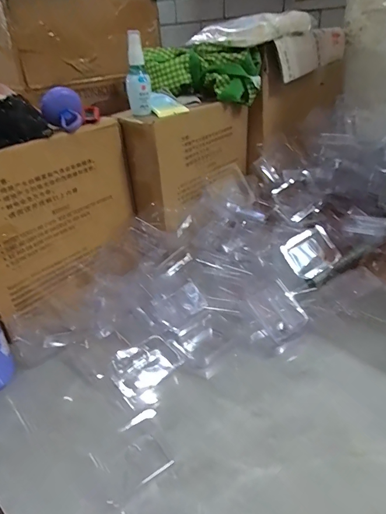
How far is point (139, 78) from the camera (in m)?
0.564
